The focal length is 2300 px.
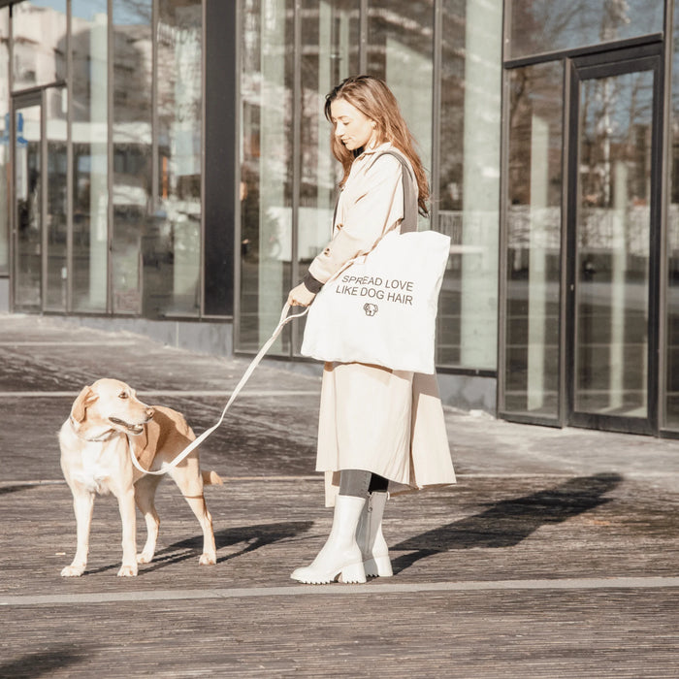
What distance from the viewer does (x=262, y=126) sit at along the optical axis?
25019 millimetres

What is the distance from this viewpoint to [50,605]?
27.0 ft

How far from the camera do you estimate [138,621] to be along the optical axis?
7863 mm

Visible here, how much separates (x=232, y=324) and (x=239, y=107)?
2421mm

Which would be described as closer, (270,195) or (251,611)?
(251,611)

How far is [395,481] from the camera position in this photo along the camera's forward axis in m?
9.08

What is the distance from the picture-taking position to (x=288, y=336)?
23915mm

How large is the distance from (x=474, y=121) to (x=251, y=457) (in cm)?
585

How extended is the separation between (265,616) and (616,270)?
10338 mm

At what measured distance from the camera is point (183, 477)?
31.0 ft

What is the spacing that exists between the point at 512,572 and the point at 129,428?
1.76 meters

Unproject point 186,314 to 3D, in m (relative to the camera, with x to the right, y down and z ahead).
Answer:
(-1.81, -0.29, 27.30)

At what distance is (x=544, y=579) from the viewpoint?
9.26 m

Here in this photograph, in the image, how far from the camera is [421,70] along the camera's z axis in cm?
2128

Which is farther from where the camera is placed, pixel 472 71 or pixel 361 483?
pixel 472 71

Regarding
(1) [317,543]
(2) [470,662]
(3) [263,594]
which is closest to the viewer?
(2) [470,662]

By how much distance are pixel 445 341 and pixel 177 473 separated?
11.4m

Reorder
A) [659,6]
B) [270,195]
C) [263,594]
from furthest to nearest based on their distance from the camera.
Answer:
[270,195] → [659,6] → [263,594]

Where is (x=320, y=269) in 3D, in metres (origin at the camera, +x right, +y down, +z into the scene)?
(-0.07, -0.27, 8.80)

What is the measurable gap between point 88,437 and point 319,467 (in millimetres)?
933

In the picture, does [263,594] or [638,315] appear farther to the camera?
[638,315]

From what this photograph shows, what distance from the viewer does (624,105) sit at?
57.9 ft

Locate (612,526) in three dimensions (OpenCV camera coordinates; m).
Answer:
(1.36, 0.93, 11.50)
